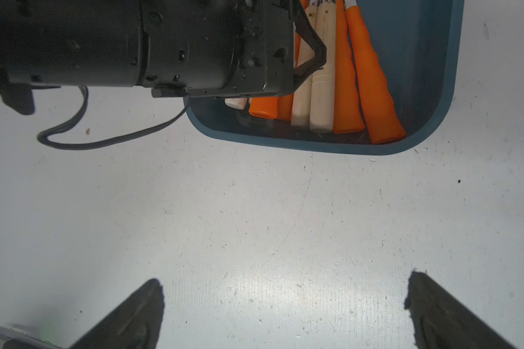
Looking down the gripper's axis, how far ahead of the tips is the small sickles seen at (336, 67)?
20.3cm

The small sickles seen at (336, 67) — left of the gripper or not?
no

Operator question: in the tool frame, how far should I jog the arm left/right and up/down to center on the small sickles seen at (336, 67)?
7.5cm to the right / 4.2cm up

